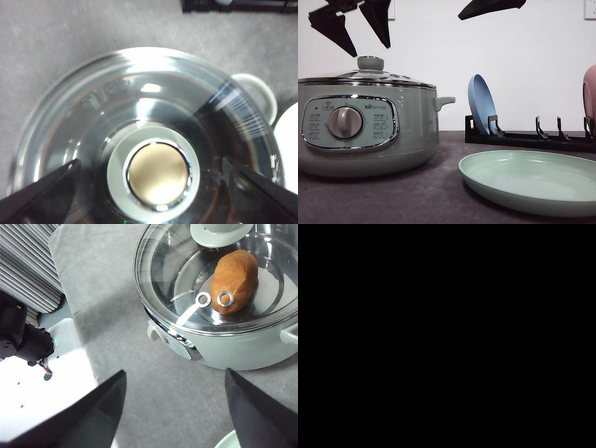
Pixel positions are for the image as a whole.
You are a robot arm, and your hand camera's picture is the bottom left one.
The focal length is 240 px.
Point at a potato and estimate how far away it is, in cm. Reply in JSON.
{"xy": [235, 280], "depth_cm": 30.0}
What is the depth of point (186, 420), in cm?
34.3
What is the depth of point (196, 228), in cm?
27.0
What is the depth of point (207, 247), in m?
0.26
